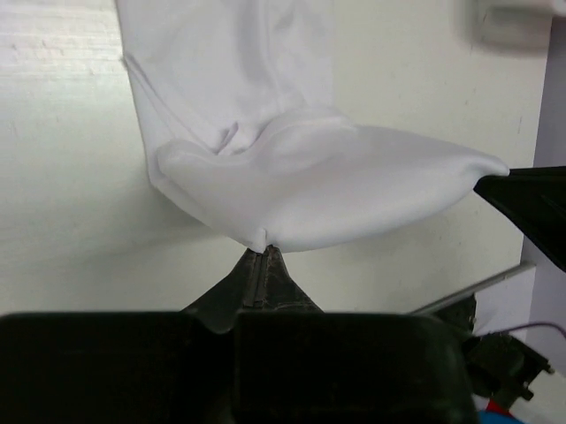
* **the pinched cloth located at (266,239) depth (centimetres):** 14
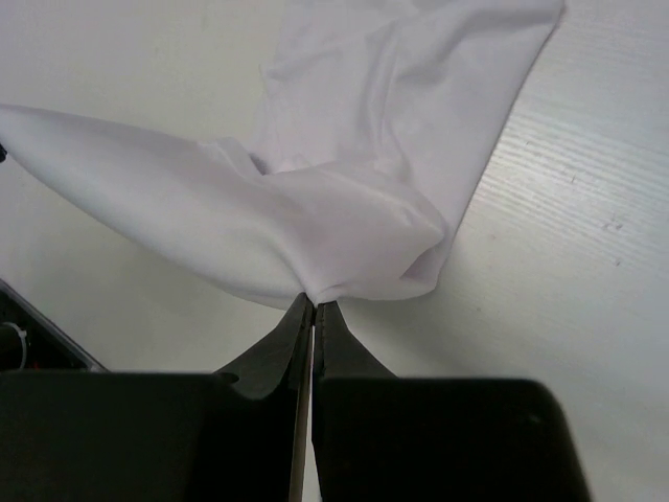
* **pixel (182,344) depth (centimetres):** 41
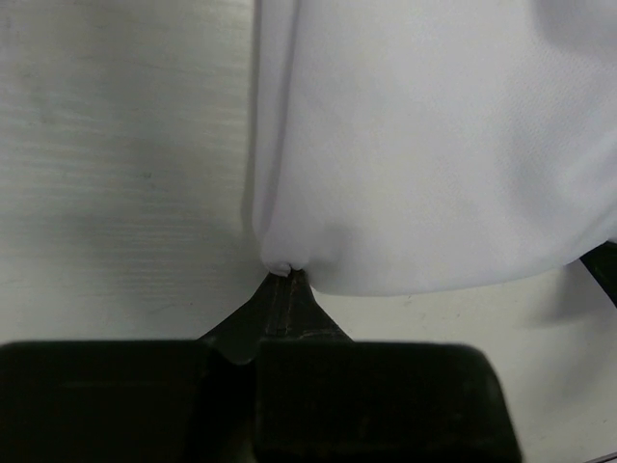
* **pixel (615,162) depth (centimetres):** 16
